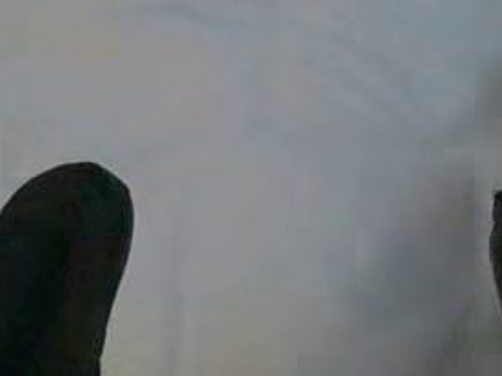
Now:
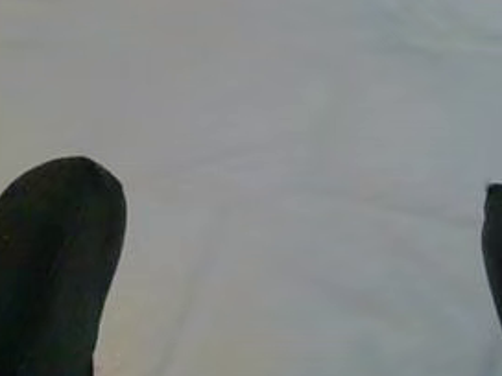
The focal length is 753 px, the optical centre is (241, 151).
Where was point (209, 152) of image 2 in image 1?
out of view
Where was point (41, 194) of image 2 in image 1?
on the gripper
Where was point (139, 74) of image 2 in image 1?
out of view
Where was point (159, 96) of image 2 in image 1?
out of view
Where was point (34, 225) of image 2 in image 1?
on the gripper
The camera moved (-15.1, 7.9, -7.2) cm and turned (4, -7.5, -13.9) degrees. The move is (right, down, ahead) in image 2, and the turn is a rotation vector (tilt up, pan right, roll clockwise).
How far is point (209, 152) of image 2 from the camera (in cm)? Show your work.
In image 1: out of view, so can't triangulate
Estimated depth ≈ 38.1 cm
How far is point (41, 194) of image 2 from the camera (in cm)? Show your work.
In image 1: it moves with the camera, so can't triangulate
Estimated depth ≈ 8.7 cm
